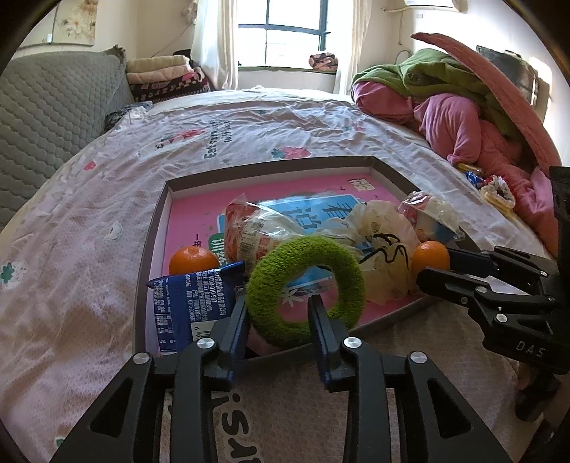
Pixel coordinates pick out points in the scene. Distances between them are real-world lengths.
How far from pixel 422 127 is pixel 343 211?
650 mm

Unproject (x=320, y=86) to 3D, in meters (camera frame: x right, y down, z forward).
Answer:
(0.512, -2.105, 2.345)

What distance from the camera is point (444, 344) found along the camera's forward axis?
0.124 metres

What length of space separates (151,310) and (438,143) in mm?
778

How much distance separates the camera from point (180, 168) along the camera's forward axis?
0.321m

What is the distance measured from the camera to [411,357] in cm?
6.4

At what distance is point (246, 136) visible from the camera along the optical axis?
0.424m

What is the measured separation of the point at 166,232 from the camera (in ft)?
0.700

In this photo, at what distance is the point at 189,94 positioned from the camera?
1.324 metres

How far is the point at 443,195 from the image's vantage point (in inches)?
12.10

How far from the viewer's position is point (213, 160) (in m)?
0.343

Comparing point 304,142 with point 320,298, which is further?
point 304,142

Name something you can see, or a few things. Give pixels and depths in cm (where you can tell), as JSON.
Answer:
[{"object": "shallow pink-lined box", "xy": [153, 228], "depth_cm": 18.3}, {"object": "green knitted ring", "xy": [305, 291]}, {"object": "small orange", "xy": [194, 260], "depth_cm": 14.6}, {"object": "clear-wrapped bread roll", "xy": [257, 235]}, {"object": "blue snack packet", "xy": [194, 296], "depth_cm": 11.6}]

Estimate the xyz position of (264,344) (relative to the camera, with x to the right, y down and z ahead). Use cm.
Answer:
(-1.0, 5.7, 11.7)

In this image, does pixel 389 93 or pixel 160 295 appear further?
pixel 389 93

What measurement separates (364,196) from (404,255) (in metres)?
0.148

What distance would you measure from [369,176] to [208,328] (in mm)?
300

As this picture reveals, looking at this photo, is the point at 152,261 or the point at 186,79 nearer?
the point at 152,261
